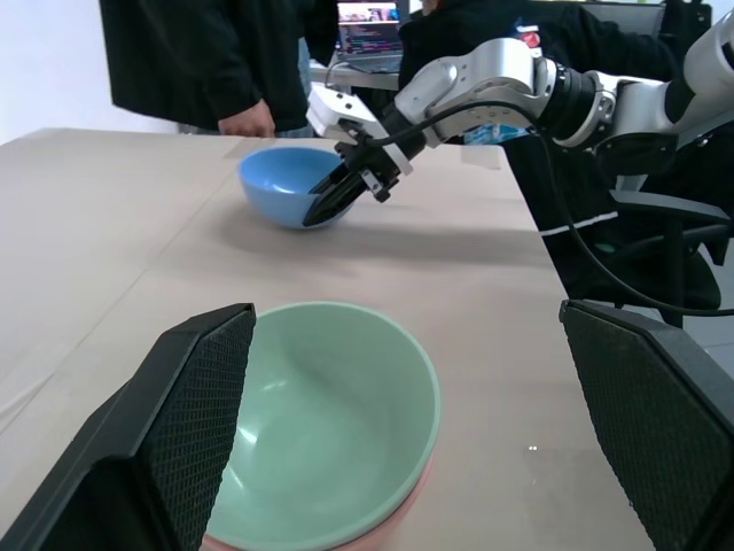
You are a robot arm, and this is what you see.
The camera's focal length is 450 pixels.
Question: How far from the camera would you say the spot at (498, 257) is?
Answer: 44.4 centimeters

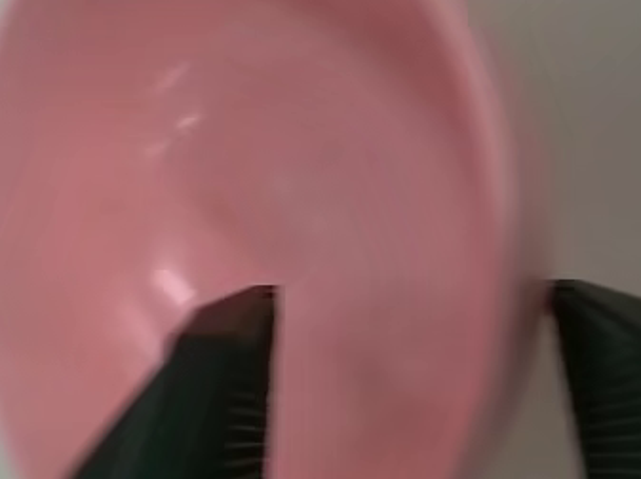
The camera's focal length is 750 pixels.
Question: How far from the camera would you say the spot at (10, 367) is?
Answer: 17.0 centimeters

